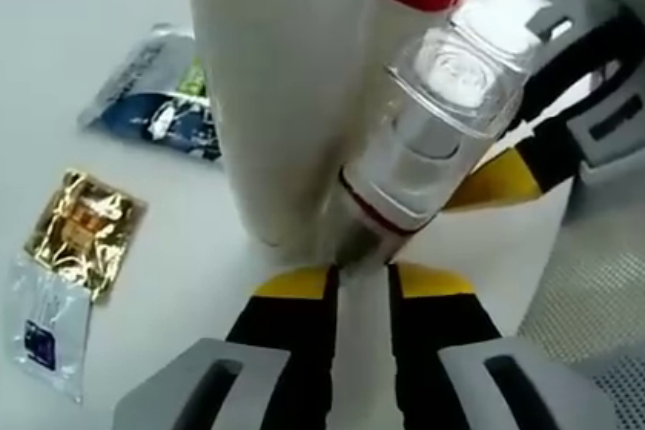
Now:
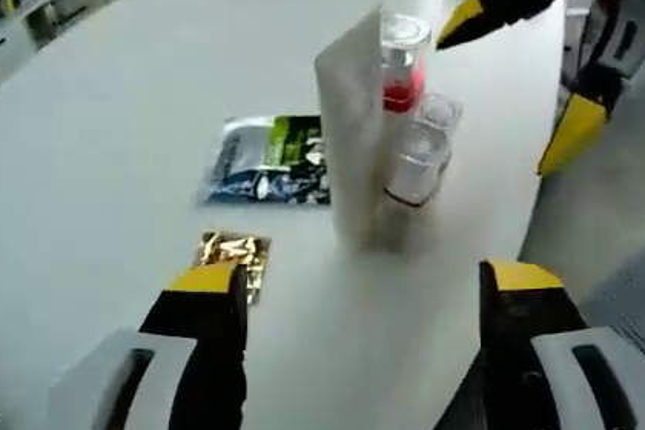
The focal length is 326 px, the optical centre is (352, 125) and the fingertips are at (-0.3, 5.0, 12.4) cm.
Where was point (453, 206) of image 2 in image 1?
[447, 237]
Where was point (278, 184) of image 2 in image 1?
[184, 123]
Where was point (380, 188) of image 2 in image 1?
[333, 170]
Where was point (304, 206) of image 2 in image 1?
[208, 165]
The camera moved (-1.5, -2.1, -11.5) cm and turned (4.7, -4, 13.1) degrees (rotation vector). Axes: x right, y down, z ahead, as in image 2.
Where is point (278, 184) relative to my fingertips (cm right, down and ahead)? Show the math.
In image 1: (184, 123)
Lens distortion: too large to triangulate
Depth by eye ≈ 29.9 cm
Right of the camera ≈ -7.0 cm
Down from the camera ≈ 5.7 cm
Offset = (right, down, depth) - fingertips = (-7.0, 5.7, 29.9) - (-0.3, 5.0, 12.4) = (-6.7, 0.7, 17.5) cm
If I closed now, would that point be between the fingertips? no
